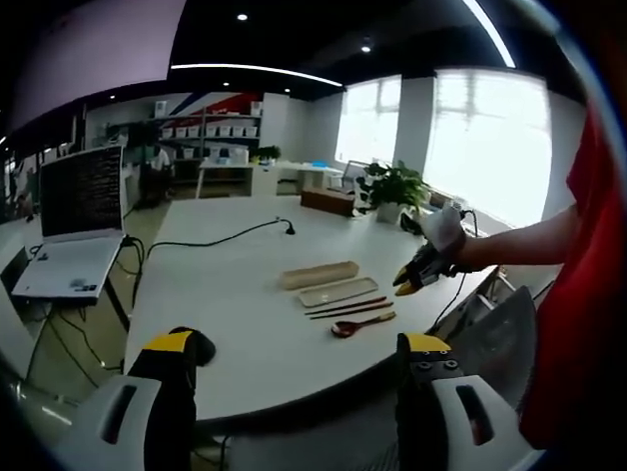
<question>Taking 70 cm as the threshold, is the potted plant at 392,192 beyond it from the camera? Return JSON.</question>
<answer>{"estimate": true}</answer>
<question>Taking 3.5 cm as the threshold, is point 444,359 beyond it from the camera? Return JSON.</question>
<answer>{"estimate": true}</answer>
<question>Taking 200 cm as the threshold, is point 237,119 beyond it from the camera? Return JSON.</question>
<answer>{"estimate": true}</answer>
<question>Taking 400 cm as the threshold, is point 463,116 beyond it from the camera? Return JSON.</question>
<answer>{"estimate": false}</answer>
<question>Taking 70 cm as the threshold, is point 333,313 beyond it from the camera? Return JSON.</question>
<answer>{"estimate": false}</answer>
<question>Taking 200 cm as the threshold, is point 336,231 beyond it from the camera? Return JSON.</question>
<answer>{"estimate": false}</answer>
